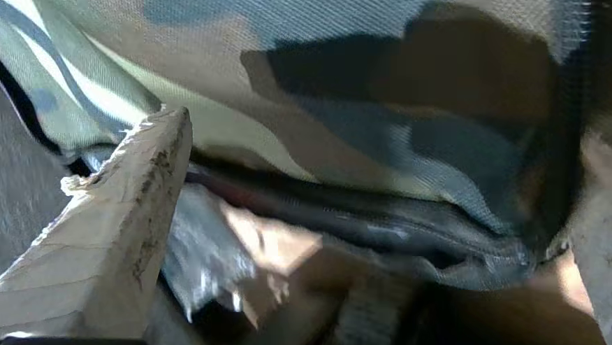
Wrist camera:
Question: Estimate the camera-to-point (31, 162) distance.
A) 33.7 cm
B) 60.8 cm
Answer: B

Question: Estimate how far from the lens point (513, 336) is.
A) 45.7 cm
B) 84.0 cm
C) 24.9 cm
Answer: A

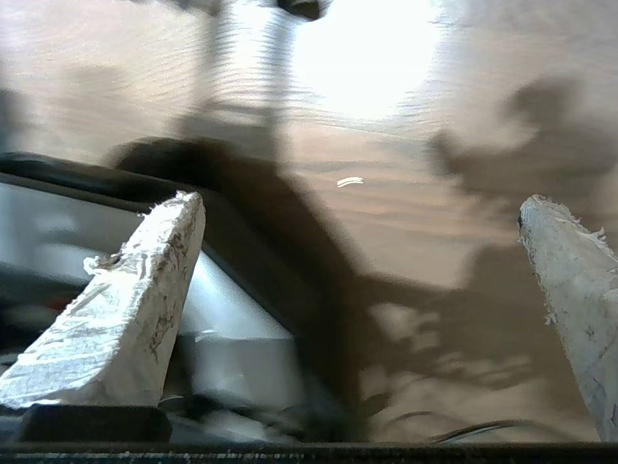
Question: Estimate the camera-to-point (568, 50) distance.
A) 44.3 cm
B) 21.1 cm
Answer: A

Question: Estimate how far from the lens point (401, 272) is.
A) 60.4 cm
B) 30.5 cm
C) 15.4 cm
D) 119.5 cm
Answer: A

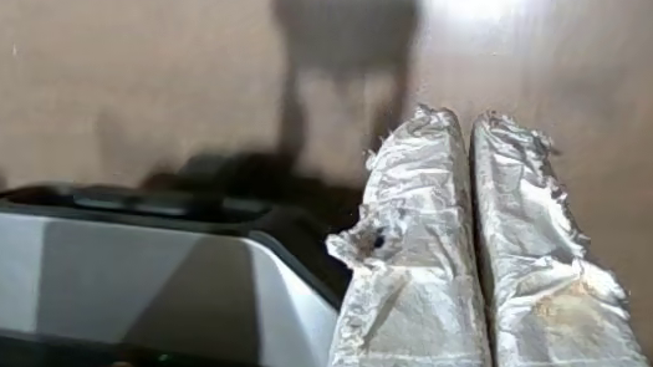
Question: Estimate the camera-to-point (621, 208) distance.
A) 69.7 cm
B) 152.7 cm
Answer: A

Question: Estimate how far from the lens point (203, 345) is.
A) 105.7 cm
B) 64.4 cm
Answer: B

